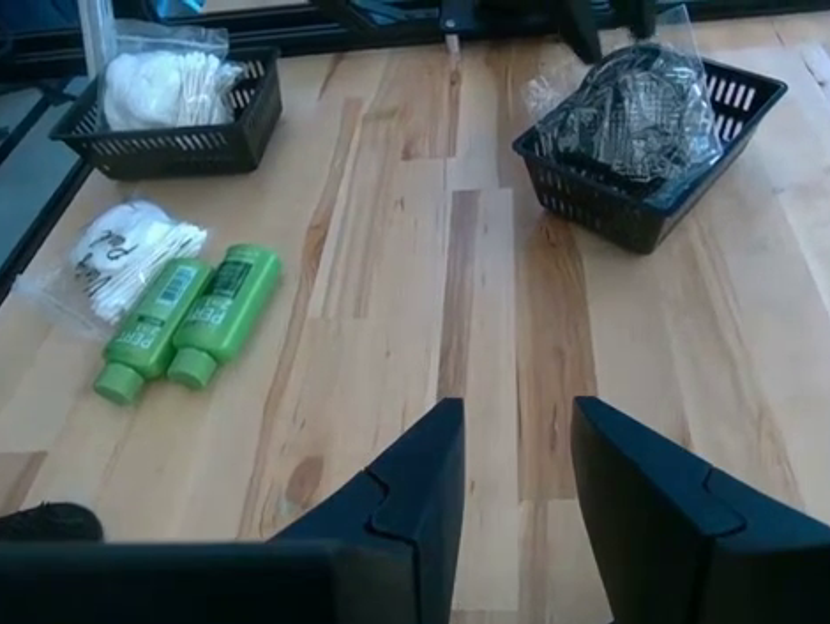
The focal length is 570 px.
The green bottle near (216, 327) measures 1.4 in across.
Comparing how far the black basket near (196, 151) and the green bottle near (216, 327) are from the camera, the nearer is the green bottle.
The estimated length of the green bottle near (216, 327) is 3.9 in.
